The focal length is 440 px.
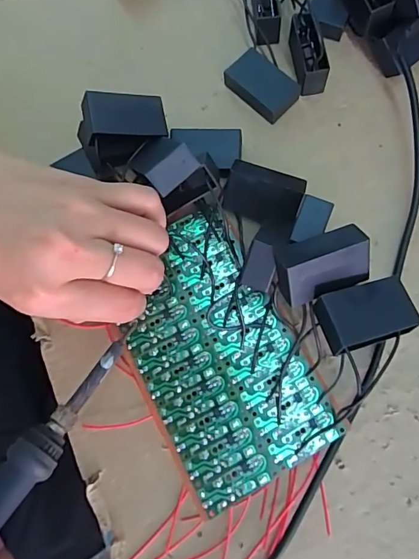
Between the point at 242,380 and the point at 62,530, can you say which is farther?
the point at 62,530

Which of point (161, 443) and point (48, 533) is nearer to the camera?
point (161, 443)

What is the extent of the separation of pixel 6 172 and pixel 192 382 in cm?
15.2

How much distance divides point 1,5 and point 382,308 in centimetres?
35.8

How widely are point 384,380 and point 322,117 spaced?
0.182m

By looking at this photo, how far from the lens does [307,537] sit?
0.260 m

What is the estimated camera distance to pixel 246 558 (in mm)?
262

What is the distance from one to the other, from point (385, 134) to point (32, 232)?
237mm

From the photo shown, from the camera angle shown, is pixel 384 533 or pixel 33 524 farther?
pixel 33 524

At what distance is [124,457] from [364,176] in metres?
0.235

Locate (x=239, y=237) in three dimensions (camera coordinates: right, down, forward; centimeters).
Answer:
(2.0, -2.9, 27.8)

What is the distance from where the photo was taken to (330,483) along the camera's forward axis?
0.264 metres

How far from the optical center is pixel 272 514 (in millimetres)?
265

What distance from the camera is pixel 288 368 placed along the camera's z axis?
265mm

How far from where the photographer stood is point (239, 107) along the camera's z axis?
305 mm

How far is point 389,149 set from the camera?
0.947 feet

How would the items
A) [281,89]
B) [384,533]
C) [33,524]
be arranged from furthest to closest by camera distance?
[33,524] > [281,89] > [384,533]

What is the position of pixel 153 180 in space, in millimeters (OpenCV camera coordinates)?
(-30, -56, 237)

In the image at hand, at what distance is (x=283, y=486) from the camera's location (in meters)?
0.267

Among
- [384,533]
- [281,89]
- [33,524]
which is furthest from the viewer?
[33,524]

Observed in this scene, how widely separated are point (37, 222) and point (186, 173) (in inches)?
3.37

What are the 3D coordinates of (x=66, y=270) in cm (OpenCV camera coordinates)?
(-6.4, -0.6, 20.2)

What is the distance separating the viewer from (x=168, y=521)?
0.881ft
